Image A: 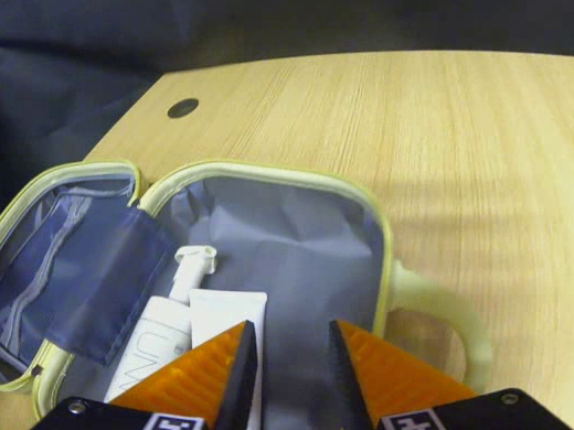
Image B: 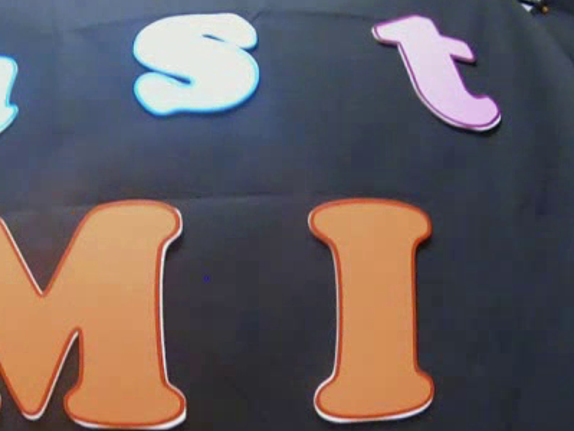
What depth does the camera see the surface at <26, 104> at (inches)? 24.8
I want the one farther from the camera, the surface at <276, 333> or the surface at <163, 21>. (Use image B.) surface at <163, 21>
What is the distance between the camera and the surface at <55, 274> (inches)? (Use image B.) 20.4
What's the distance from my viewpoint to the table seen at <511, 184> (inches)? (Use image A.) 11.1
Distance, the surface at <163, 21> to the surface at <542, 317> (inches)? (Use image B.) 30.5
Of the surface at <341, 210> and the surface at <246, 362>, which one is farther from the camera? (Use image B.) surface at <341, 210>
